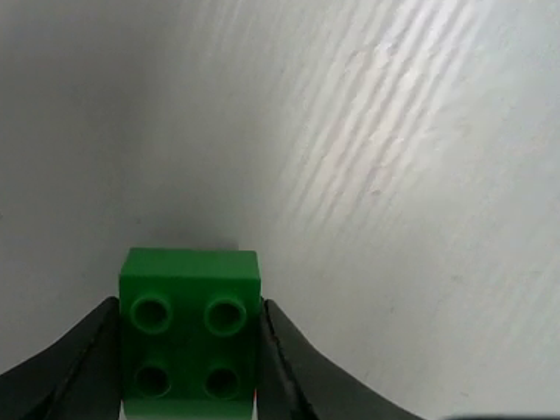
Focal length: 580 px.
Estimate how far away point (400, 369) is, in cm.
16.8
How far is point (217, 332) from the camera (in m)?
0.130
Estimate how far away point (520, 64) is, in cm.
13.9
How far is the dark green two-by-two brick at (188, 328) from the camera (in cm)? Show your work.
Real size ≈ 4.1 cm
Edge pixels: (187, 419), (190, 250)
Apparent size = √((190 - 187)² + (419 - 250)²) = 169 px
Distance = focal length × real size / apparent size = 580 × 4.1 / 169 = 14.1 cm
